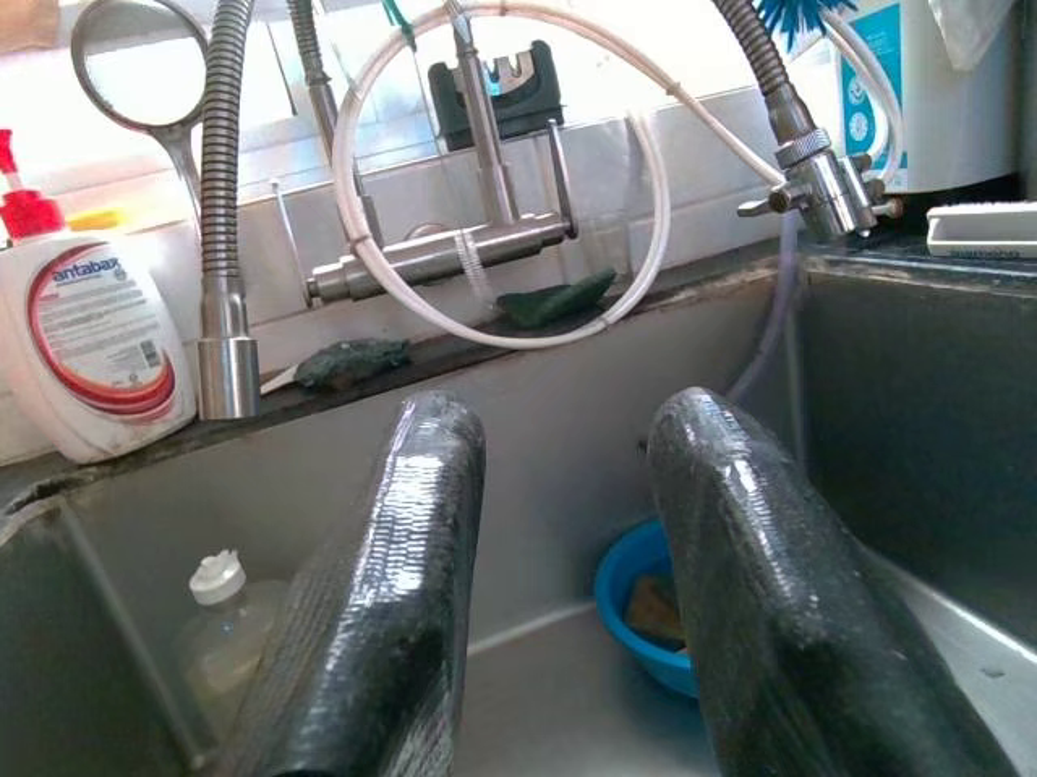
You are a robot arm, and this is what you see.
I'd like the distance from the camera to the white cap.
35.6 cm

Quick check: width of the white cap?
3.1 cm

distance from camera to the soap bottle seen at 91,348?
37.0 cm

